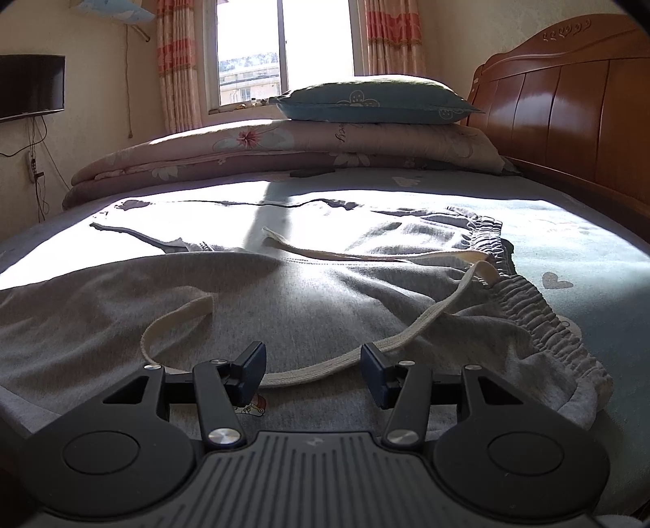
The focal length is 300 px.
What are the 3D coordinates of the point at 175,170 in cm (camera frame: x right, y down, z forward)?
(-53.9, -42.7, 102.9)

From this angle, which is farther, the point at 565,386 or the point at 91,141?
the point at 91,141

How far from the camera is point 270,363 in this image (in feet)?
0.596

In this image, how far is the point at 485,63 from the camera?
1.126m

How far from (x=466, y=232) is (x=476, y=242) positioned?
4.2 centimetres

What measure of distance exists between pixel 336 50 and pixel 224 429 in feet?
9.413

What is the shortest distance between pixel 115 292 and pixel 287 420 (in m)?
0.193

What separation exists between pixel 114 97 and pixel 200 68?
0.804 metres

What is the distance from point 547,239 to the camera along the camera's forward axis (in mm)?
333

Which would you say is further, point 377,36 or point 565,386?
point 377,36

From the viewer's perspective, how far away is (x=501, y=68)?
3.113 feet

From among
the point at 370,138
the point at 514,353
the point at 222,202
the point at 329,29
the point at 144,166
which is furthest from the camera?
the point at 329,29

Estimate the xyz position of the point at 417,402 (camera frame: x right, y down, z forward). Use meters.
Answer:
(0.026, 0.031, 0.071)

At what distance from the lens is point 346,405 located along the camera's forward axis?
14.7cm

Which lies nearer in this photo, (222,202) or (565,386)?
(565,386)

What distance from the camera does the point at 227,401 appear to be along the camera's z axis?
72mm

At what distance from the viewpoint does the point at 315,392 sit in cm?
15.6

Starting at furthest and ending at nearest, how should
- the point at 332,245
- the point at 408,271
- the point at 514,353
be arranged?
the point at 332,245
the point at 408,271
the point at 514,353

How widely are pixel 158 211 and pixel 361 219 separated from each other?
45.1 centimetres

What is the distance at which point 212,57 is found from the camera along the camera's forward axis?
2088mm

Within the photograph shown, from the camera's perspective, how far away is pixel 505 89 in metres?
0.930

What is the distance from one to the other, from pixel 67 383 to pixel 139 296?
0.096m

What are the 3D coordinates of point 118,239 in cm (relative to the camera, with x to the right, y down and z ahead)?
(-34.5, -7.4, 44.9)
